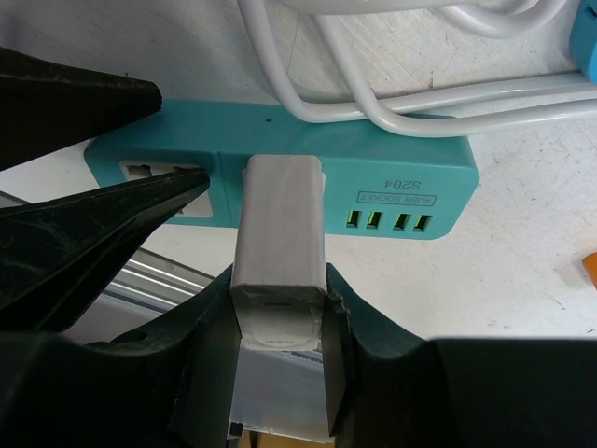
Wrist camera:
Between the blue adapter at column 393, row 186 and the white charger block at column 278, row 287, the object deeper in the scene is the blue adapter.
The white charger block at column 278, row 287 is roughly 27 mm across.
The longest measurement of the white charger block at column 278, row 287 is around 71 mm.
